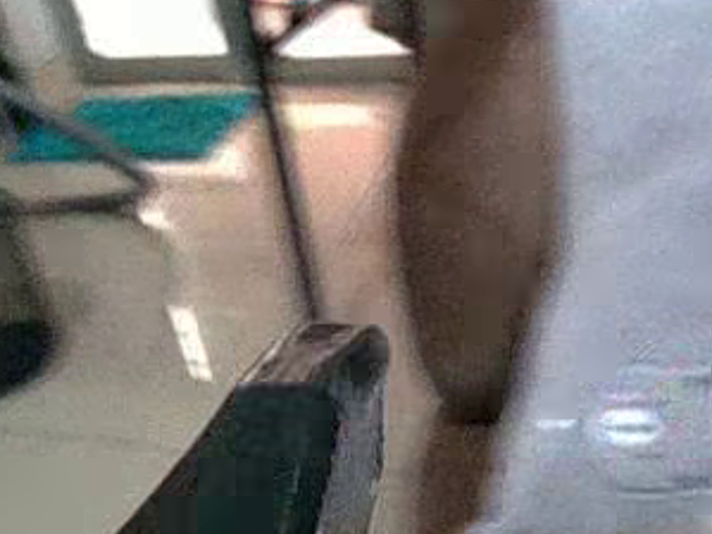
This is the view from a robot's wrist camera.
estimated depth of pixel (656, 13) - 25 inches
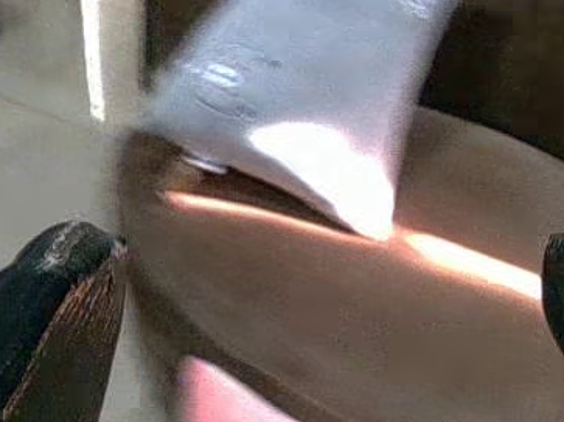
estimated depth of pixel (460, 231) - 26 inches
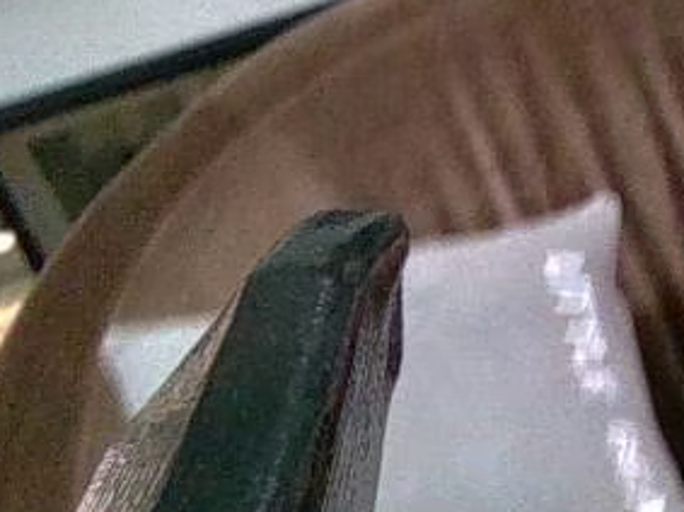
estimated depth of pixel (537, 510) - 16 inches
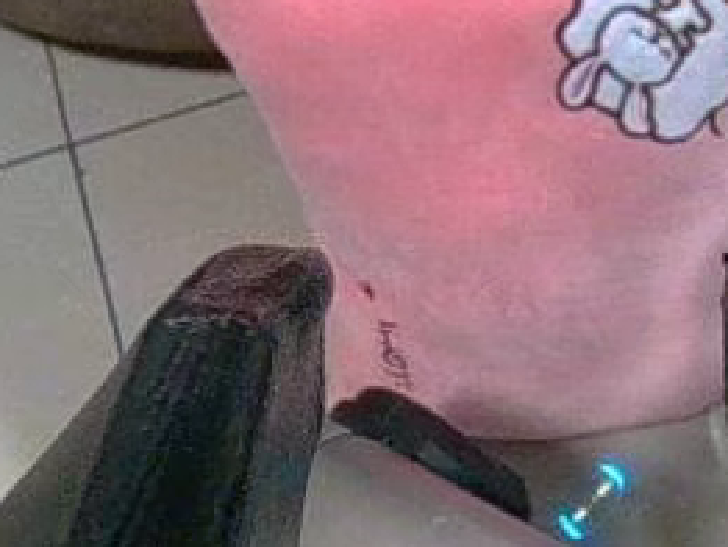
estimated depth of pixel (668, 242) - 19 inches
